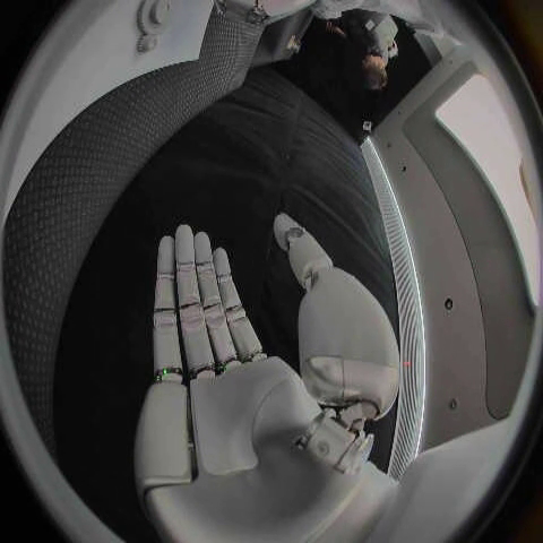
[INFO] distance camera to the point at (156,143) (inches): 8.0
